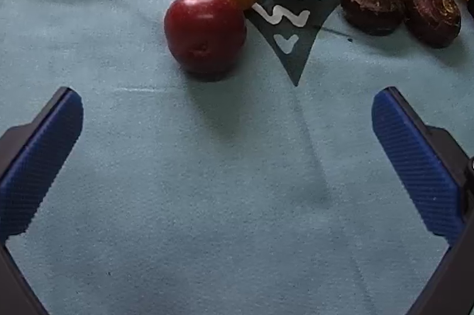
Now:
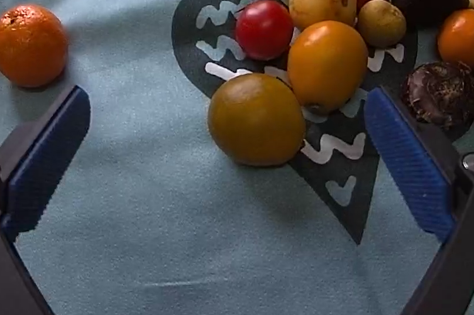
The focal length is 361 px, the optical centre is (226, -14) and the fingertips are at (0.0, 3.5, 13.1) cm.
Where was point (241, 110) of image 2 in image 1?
out of view
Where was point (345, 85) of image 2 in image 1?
out of view
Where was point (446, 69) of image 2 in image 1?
out of view
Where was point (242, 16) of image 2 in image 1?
out of view
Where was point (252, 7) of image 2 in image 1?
out of view
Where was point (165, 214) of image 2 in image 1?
[144, 37]
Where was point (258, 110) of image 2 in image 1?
out of view
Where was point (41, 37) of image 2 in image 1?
out of view
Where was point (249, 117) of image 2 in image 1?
out of view
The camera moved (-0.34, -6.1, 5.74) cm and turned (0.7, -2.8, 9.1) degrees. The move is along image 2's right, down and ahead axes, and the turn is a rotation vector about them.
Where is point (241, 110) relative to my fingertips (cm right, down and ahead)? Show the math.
In image 1: out of view, so can't triangulate
Depth by eye ≈ 13.2 cm
Right of the camera ≈ 0.6 cm
Down from the camera ≈ 4.7 cm
Offset = (right, down, depth) - fingertips = (0.6, 4.7, 13.2) - (0.0, 3.5, 13.1) = (0.6, 1.2, 0.1) cm
Is that point where the fingertips would close? maybe
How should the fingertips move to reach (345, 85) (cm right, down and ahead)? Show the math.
In image 1: out of view, so can't triangulate
Depth by eye ≈ 15.0 cm
Right of the camera ≈ 5.3 cm
Down from the camera ≈ 4.4 cm
Offset = (right, down, depth) - fingertips = (5.3, 4.4, 15.0) - (0.0, 3.5, 13.1) = (5.3, 0.9, 1.9) cm
Is that point where the fingertips would close? no
